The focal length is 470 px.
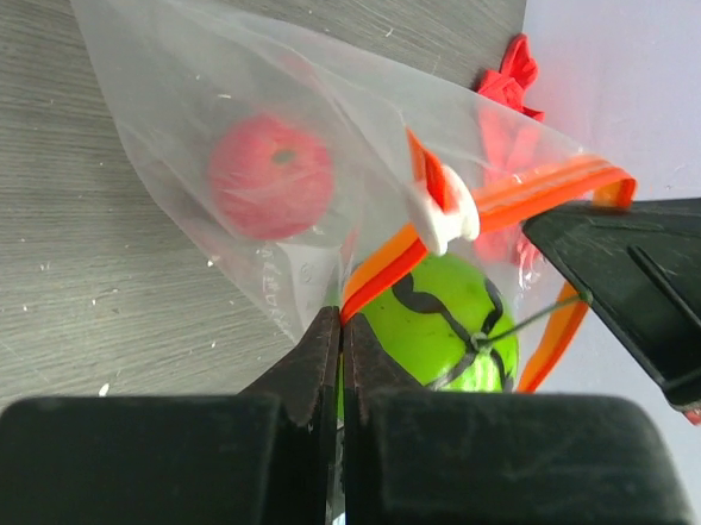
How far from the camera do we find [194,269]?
31.6 cm

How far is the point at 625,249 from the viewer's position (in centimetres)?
16.4

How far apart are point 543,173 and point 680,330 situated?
79 millimetres

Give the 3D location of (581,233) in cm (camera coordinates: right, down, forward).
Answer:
(8.2, -1.0, 16.5)

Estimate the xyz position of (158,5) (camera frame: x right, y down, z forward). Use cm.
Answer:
(-10.6, -14.2, 25.5)

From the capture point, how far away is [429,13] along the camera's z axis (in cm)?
48.1

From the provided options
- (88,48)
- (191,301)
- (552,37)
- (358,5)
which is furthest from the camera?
(552,37)

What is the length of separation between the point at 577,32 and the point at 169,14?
25.29 inches

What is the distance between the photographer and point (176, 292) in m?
0.308

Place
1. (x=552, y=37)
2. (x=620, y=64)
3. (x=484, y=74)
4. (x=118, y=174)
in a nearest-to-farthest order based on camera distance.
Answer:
(x=118, y=174) → (x=484, y=74) → (x=620, y=64) → (x=552, y=37)

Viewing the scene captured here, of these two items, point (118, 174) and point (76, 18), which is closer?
point (76, 18)

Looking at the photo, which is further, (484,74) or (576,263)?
(484,74)

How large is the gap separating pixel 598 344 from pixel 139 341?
0.669 m

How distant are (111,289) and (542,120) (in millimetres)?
613

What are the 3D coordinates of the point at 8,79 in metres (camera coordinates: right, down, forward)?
(-0.161, -0.086, 0.216)

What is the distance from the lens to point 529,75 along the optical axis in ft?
2.121

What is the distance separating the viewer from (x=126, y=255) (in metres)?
0.276

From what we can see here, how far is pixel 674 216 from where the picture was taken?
160 millimetres

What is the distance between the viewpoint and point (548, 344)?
197 mm

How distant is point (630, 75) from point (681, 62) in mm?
58

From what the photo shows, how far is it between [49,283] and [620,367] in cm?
73.7

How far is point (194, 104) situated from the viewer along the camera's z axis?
281 mm

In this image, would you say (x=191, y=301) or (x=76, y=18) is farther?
(x=191, y=301)
